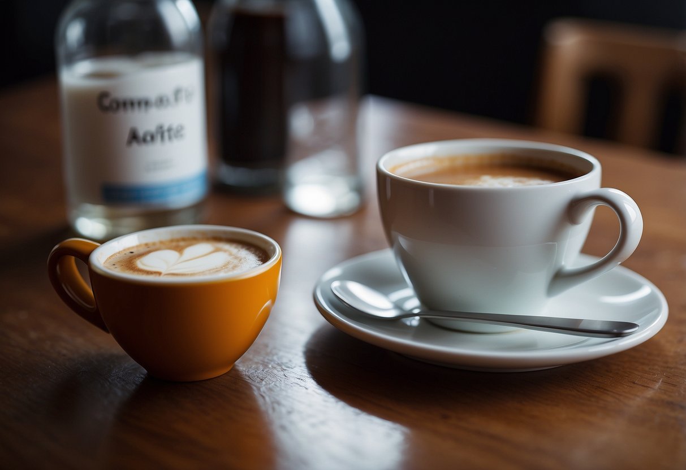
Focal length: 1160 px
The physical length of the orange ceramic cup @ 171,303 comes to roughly eighty-eight millimetres.
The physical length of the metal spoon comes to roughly one hundred twenty-eight millimetres.
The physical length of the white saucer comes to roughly one hundred forty-nine millimetres.
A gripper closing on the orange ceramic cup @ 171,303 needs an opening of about sixty-two millimetres.
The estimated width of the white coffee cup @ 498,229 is eighty-two millimetres.
